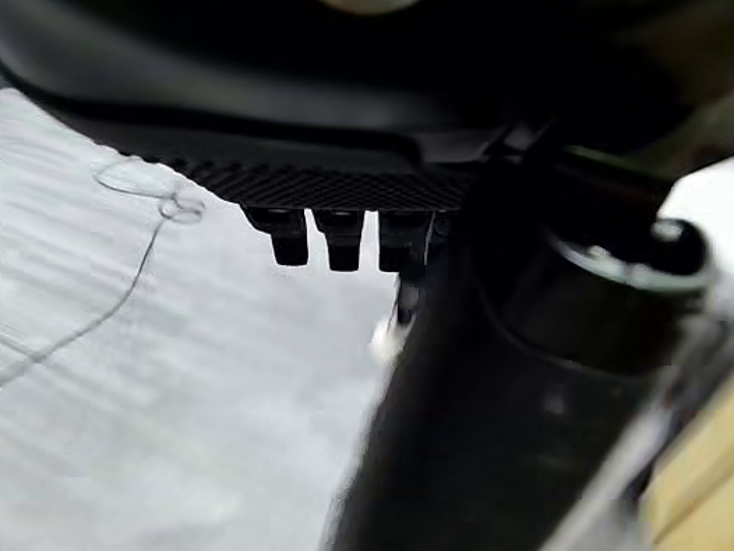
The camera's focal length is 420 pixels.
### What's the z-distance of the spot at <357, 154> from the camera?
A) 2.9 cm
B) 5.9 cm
B

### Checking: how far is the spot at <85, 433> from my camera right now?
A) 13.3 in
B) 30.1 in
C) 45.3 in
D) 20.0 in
B

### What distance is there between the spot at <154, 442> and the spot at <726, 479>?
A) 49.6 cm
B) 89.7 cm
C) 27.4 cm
B

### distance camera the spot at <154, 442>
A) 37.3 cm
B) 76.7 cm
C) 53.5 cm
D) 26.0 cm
B

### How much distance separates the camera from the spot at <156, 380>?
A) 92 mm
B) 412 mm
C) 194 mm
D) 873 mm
D

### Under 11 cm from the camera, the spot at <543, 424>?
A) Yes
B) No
A

